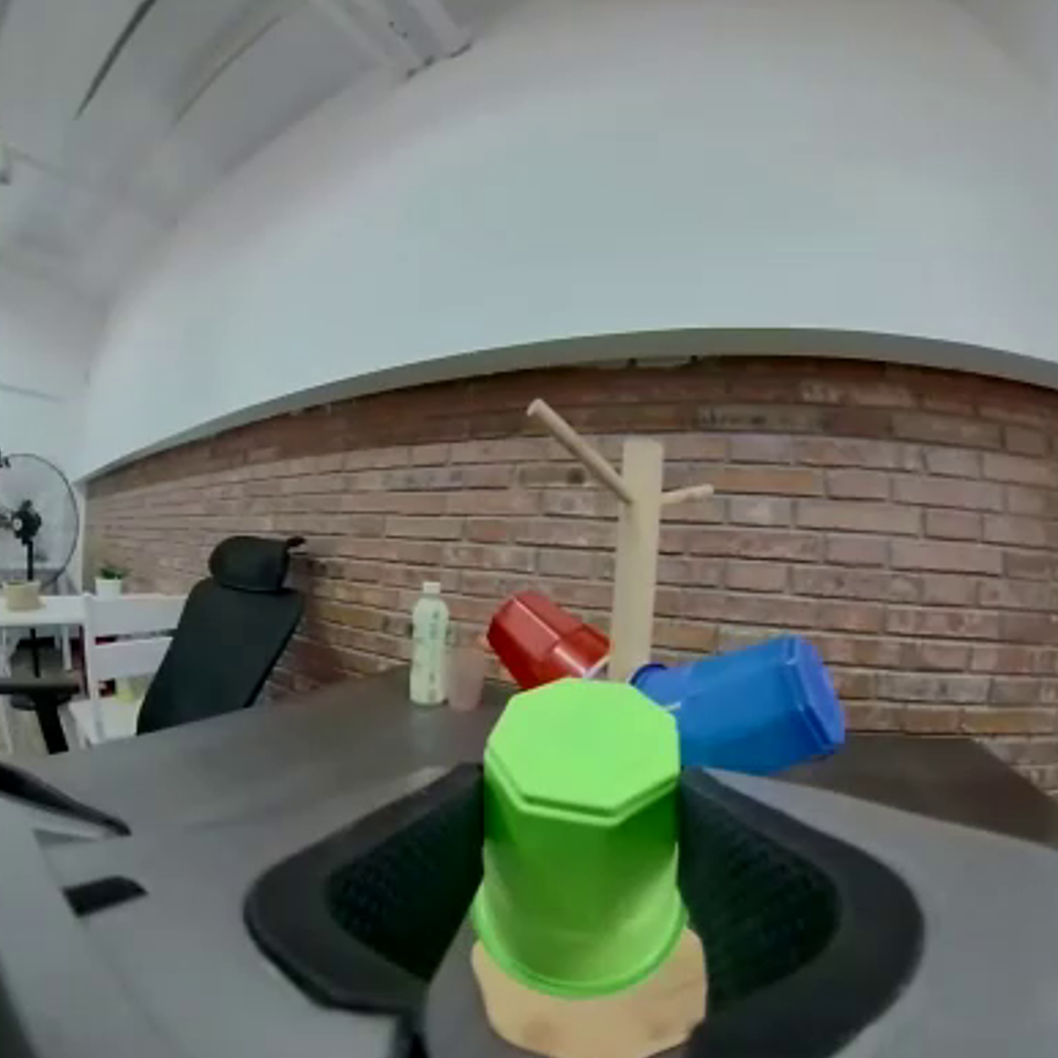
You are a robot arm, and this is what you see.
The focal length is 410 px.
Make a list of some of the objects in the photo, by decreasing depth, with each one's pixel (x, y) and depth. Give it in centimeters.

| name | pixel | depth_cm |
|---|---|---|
| pink cup | [466, 671] | 71.7 |
| clear plastic bottle | [430, 616] | 70.3 |
| red plastic cup | [534, 638] | 23.9 |
| wooden mug tree | [641, 496] | 20.4 |
| blue plastic cup | [772, 706] | 13.8 |

